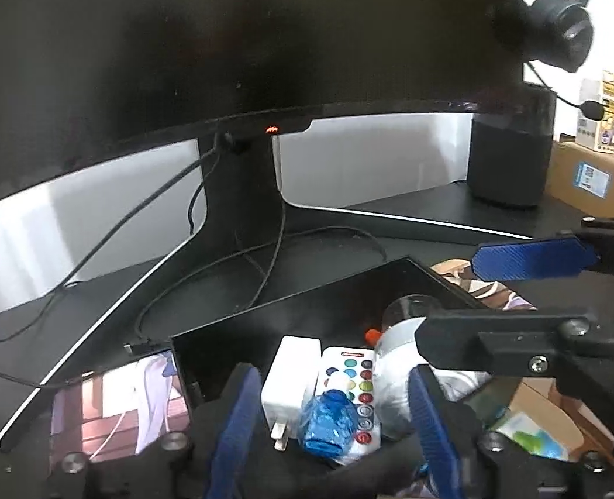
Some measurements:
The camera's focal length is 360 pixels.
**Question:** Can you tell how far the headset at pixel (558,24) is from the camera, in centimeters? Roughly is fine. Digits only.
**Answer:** 26

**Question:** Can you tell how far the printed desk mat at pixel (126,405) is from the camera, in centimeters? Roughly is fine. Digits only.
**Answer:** 23

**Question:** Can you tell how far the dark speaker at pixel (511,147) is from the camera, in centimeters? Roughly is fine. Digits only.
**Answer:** 45

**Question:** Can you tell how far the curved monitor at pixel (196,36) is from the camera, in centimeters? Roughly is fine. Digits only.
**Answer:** 20

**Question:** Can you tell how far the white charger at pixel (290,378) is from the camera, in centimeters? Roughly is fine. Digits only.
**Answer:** 19

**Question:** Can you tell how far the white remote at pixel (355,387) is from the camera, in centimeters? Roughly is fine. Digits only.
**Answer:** 21

